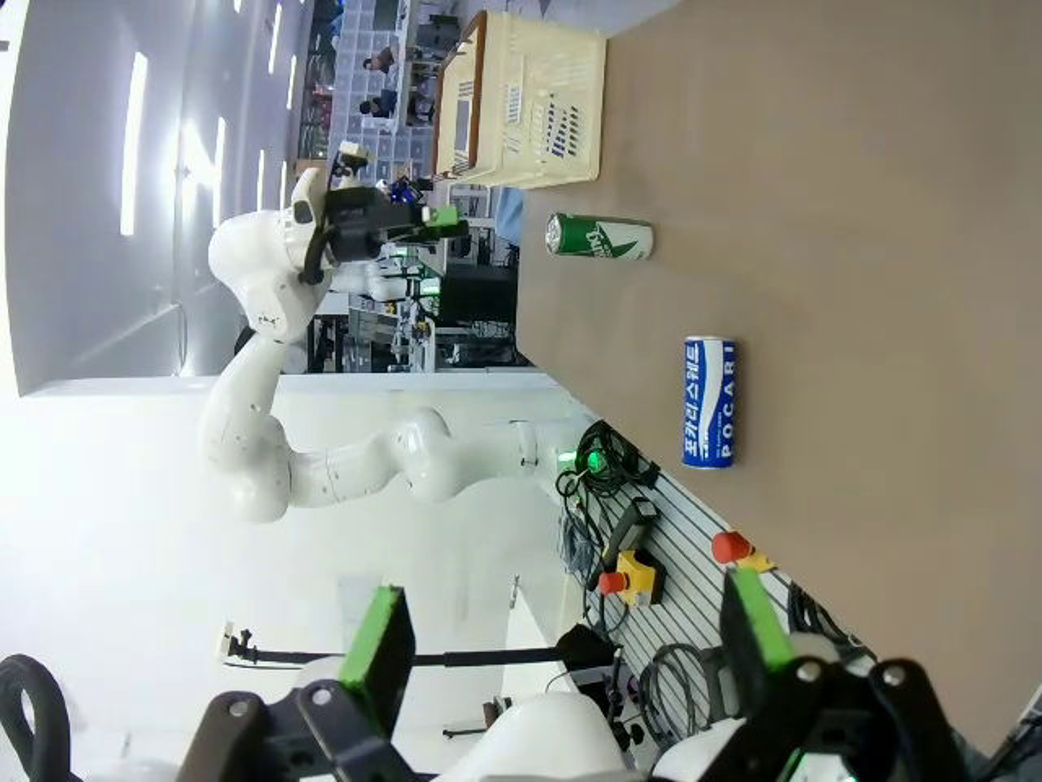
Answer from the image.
Question: how long is the blue can at column 710, row 357 actually, not in the image
Roughly is fine. Use a full sentence.
Answer: Based on the photo, the length of the blue can at column 710, row 357 is estimated at 5 inches.

Question: how long is the green can at column 573, row 235 actually, not in the image
Roughly is fine. Use a full sentence.
Answer: Based on the photo, the length of the green can at column 573, row 235 is estimated at 5 inches.

Question: What width must the gripper clear to close on the green can at column 573, row 235? Roughly is fine. Use a full sentence.
Answer: The real width of the green can at column 573, row 235 is roughly 2 inches.

Question: At what distance from the camera does the green can at column 573, row 235 appear? Roughly is fine. Use a full sentence.
Answer: The green can at column 573, row 235 appears at a camera distance of 28 inches.

Question: the blue can at column 710, row 357 or the basket nearer to camera
Use a full sentence.
Answer: Comparing how far the blue can at column 710, row 357 and the basket are from the camera, the nearer is the blue can.

